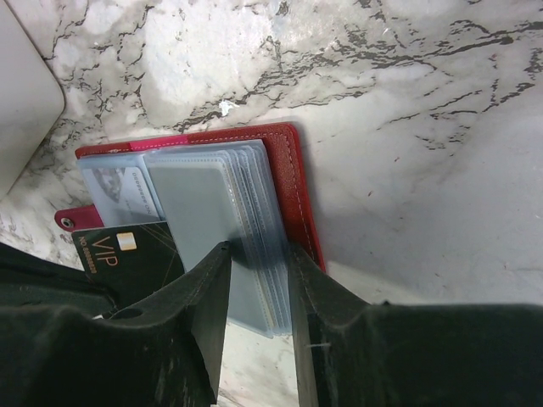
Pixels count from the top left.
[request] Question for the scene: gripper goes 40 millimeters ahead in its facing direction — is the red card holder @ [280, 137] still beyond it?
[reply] no
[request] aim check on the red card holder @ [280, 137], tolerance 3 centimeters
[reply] no
